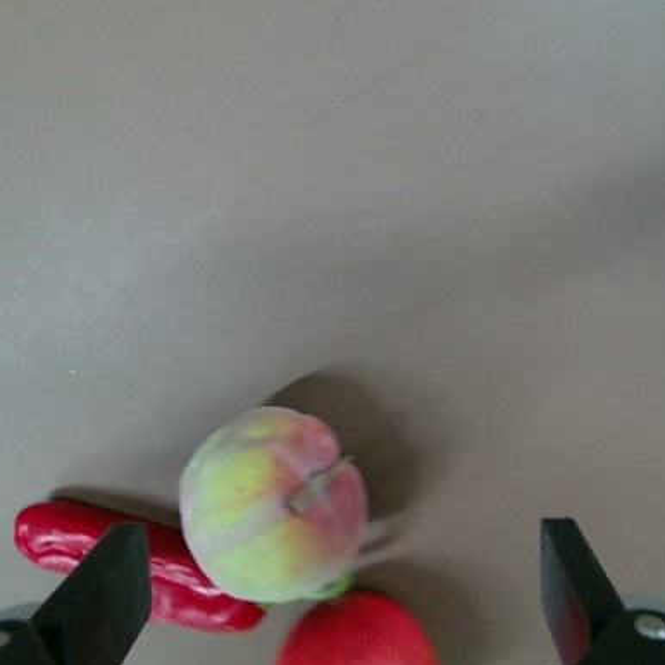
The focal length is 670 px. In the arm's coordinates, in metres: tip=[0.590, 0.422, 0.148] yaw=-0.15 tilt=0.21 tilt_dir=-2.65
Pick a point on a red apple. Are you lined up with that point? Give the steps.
Red apple: pixel (357, 648)
Going straight down, the gripper lands at: (414, 351)
Offset right in the image ≈ -0.021 m
Offset up in the image ≈ -0.123 m
Image right, in the arm's axes = (cos(yaw), sin(yaw)) = (cos(-0.15), sin(-0.15)) = (0.989, -0.149)
Image up, in the arm's axes = (-sin(yaw), cos(yaw)) = (0.149, 0.989)
Move = offset right × image right + offset up × image up = -0.021 × (0.989, -0.149) + (-0.123) × (0.149, 0.989) = (-0.039, -0.119) m
Goal = tip + move = (0.590, 0.422) + (-0.039, -0.119) = (0.551, 0.303) m
Length of the move = √((-0.039)² + (-0.119)²) = 0.125 m
Lined up (within 0.02 m)? 0.125 ≥ 0.02, so no
